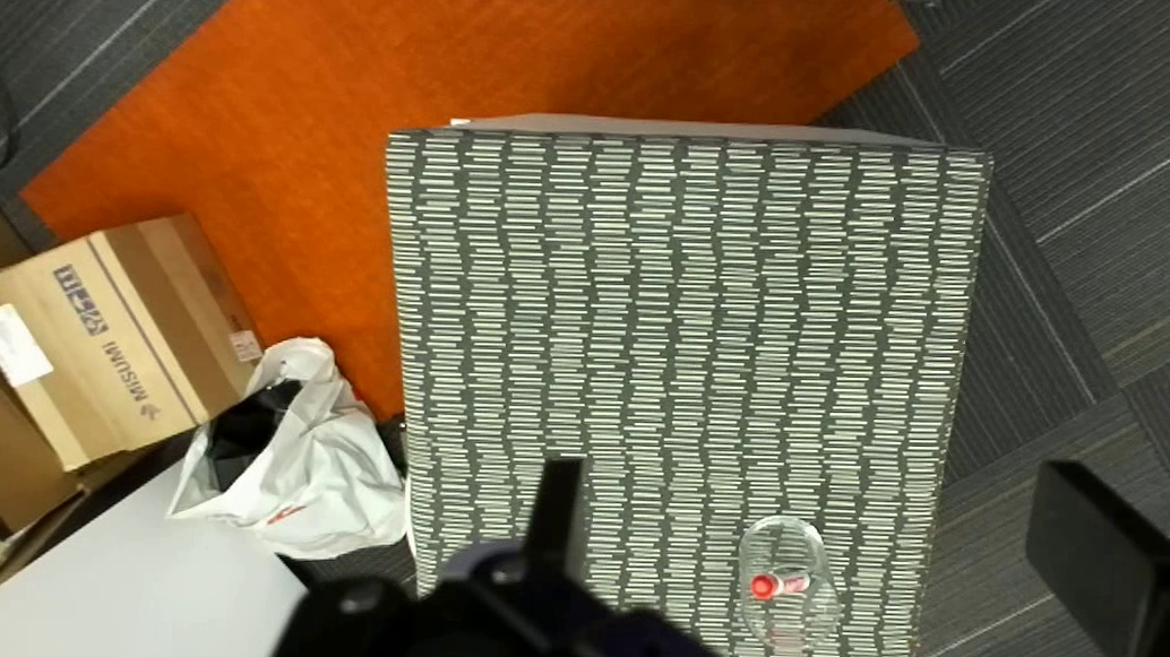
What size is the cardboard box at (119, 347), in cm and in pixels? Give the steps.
True size ~ 28.2 cm
Opposite edges: (73, 242), (160, 439)
Size in the image = sqrt((160 - 73)**2 + (439 - 242)**2) = 215 px
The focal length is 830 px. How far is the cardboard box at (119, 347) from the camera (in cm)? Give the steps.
Distance = focal length * true size / size in the image = 830 * 28.2 / 215 = 108.9 cm
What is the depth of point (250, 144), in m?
1.225
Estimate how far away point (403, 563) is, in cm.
141.7
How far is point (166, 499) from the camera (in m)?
1.252
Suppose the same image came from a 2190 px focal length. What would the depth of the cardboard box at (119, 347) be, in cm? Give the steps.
Distance = focal length * true size / size in the image = 2190 * 28.2 / 215 = 287.2 cm
